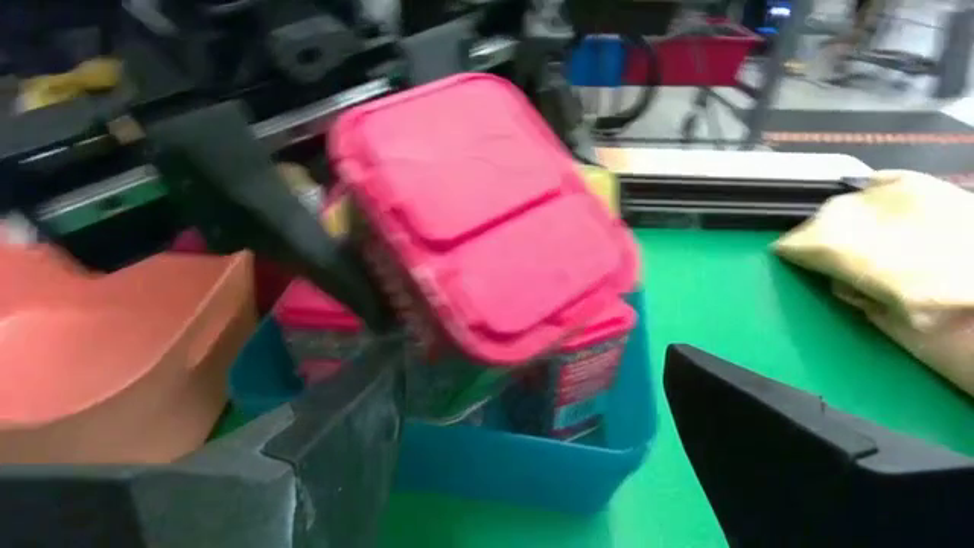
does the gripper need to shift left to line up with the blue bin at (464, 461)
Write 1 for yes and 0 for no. 1
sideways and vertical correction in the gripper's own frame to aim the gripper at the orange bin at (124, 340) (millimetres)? 244 mm left / 89 mm down
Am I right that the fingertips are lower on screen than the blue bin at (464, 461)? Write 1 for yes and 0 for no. 0
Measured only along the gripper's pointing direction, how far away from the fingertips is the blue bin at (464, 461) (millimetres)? approx. 78 mm
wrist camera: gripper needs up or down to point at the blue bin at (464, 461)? down
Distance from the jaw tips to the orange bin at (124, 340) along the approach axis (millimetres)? approx. 176 mm
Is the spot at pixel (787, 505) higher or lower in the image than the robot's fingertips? lower
